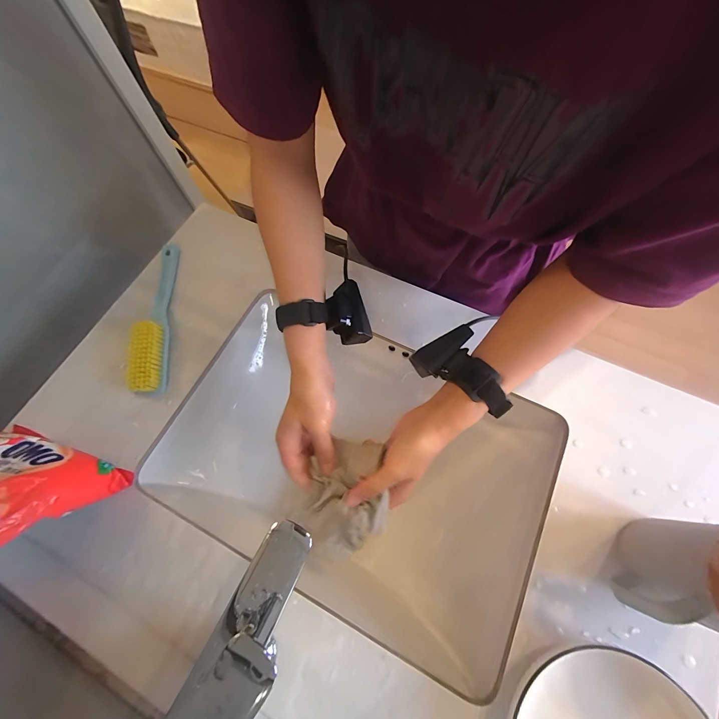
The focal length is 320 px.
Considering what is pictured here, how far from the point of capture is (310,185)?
329 millimetres

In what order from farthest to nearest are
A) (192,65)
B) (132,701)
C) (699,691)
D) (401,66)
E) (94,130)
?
(192,65)
(94,130)
(699,691)
(132,701)
(401,66)

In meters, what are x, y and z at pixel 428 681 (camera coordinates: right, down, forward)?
(0.065, 0.304, 0.303)

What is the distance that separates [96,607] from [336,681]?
0.248 metres

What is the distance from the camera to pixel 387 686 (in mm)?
302

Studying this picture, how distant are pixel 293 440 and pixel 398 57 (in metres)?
0.330

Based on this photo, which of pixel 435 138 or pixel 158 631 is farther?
pixel 158 631

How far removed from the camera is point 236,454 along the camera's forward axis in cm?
46.9

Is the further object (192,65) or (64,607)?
(192,65)

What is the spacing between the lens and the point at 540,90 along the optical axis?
0.626ft

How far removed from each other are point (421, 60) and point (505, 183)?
101mm

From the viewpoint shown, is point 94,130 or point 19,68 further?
point 94,130

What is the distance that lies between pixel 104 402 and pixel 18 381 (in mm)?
301

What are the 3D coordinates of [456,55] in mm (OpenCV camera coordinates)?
(64, -199, 211)

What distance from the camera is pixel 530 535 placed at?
0.363 metres

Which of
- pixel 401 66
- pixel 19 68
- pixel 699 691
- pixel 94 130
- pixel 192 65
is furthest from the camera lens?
pixel 192 65

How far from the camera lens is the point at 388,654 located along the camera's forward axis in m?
0.309

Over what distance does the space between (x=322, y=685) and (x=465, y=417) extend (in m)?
0.286

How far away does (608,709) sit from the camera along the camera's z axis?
0.894 feet

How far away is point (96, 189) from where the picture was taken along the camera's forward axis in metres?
0.562

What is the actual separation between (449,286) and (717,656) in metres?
0.464

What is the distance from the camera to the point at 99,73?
0.470 metres

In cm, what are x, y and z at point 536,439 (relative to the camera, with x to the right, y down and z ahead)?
(22.6, 10.2, 41.0)
